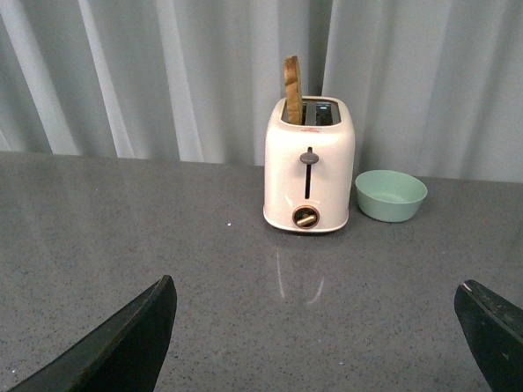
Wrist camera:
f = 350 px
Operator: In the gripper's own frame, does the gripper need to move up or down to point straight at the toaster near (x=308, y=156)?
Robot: Down.
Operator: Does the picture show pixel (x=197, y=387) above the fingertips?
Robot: Nope.
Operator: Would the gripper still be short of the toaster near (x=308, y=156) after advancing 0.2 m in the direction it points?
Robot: Yep.
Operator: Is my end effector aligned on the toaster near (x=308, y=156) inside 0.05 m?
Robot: Nope.
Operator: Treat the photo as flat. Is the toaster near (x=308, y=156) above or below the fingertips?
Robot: Above.
